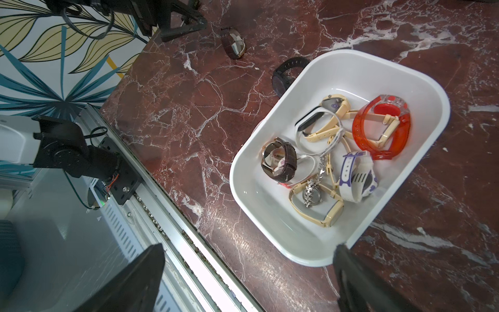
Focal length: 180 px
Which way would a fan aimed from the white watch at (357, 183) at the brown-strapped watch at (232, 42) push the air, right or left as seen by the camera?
Left
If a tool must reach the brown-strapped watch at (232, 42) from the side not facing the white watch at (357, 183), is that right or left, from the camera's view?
Left
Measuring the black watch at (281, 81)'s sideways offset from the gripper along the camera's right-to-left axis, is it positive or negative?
Negative
